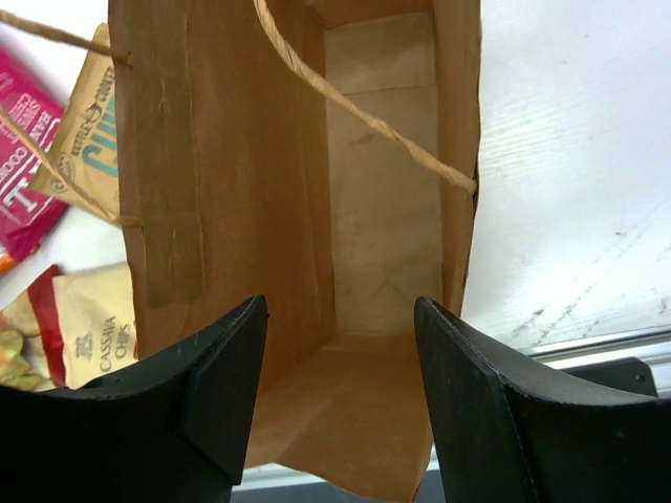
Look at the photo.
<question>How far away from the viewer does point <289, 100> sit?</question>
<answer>0.345m</answer>
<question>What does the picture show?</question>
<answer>An open brown paper bag with twisted handles lies on a white surface in front of two black gripper fingers, with several snack packets to its left.</answer>
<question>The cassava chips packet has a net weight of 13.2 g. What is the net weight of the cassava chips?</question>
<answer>The cassava chips have a net weight of 13.2 g.</answer>
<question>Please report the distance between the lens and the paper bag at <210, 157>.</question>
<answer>0.240m</answer>
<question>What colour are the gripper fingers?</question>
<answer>Black</answer>
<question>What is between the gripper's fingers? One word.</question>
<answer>Bag</answer>
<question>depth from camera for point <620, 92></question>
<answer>0.356m</answer>
